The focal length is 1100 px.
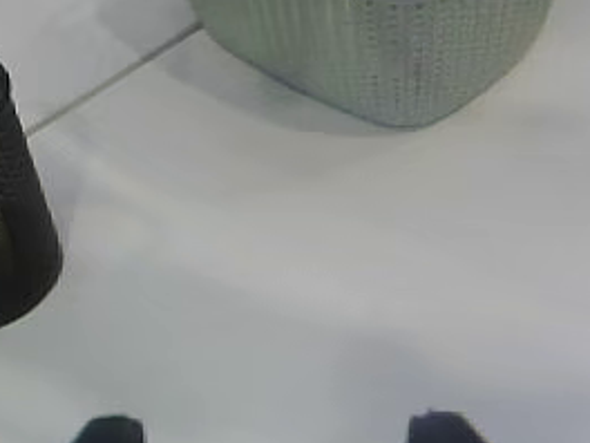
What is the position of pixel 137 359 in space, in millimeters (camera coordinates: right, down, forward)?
(-69, 60, 481)

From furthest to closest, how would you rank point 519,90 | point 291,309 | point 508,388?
1. point 519,90
2. point 291,309
3. point 508,388

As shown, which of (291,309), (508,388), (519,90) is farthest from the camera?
(519,90)

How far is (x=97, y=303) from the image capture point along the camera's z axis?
0.51 m

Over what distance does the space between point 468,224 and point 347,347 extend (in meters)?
0.09

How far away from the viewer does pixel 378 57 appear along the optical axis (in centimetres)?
53.9

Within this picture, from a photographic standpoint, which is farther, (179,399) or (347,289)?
(347,289)

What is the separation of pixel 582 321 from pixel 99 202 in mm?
244

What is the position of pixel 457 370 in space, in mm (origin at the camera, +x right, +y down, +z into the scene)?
(67, 62, 461)

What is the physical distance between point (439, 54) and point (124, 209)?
0.17 m

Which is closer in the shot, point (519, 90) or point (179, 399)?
point (179, 399)

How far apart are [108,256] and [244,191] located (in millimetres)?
77

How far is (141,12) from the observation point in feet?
2.25

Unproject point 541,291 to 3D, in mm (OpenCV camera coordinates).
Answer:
(108, 31, 489)

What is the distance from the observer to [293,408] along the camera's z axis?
45.4 cm

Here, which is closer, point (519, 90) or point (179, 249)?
point (179, 249)

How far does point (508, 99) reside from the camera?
59.1cm

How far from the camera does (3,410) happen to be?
46.6 centimetres

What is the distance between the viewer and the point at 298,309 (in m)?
0.49

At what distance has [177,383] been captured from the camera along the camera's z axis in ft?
1.54

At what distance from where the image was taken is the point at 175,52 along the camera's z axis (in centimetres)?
65.1

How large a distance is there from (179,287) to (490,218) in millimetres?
151

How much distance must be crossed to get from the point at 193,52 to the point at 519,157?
0.21 meters
